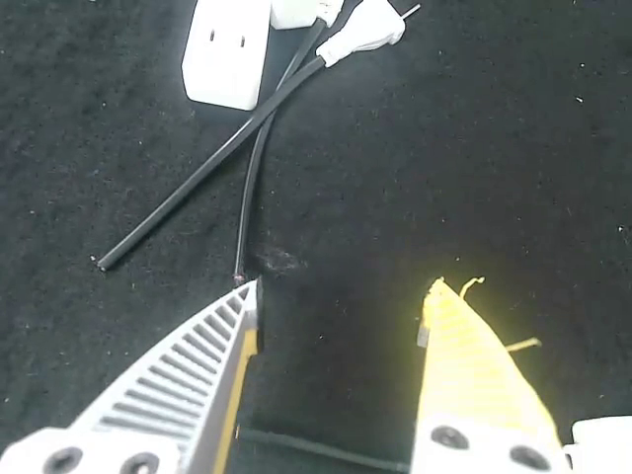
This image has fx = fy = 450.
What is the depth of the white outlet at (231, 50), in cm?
16.5
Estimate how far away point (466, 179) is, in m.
0.201
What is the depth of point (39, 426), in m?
0.155
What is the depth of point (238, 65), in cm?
17.0
